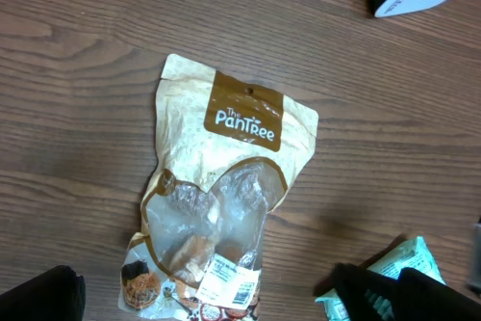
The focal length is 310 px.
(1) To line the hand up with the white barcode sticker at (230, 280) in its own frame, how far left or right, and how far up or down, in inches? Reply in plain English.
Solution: The sideways and vertical offset from the gripper's axis to the white barcode sticker at (230, 280) is 0.1 inches to the right and 5.0 inches down.
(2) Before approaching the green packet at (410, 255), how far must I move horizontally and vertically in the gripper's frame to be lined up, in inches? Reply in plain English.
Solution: Aligning the claw with the green packet at (410, 255) in the end effector's frame takes 7.3 inches to the right and 5.5 inches down.
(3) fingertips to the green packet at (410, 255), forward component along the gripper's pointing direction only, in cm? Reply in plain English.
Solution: Projected onto the approach axis, the distance from the fingertips to the green packet at (410, 255) comes to 17.7 centimeters.
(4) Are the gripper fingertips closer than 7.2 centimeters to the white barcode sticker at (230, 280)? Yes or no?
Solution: no
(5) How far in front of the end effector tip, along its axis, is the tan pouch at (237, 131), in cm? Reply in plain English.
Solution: The tan pouch at (237, 131) lies ahead of the gripper tips, along the gripper axis, by 18.0 centimeters.
